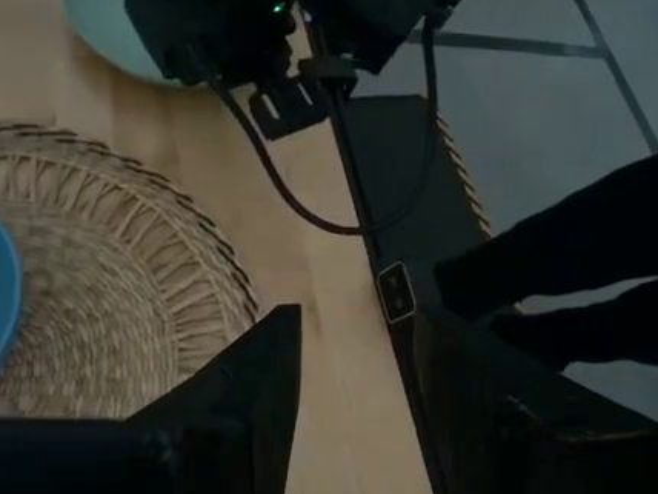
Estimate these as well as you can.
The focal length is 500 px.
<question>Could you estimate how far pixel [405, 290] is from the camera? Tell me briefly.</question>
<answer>The estimated depth of pixel [405, 290] from the camera is 15.7 inches.</answer>
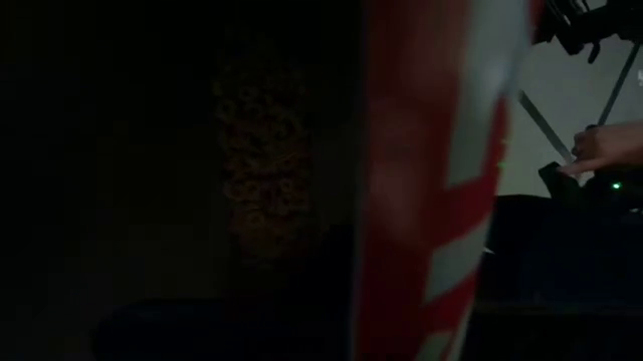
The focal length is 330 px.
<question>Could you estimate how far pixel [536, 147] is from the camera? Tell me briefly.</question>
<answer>The estimated depth of pixel [536, 147] from the camera is 80.7 inches.</answer>
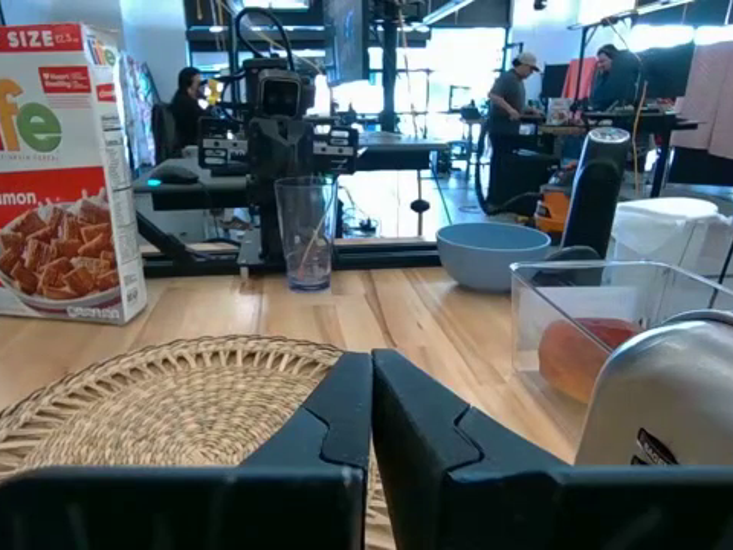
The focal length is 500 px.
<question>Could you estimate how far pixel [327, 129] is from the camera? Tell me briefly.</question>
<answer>The estimated depth of pixel [327, 129] from the camera is 23.0 inches.</answer>
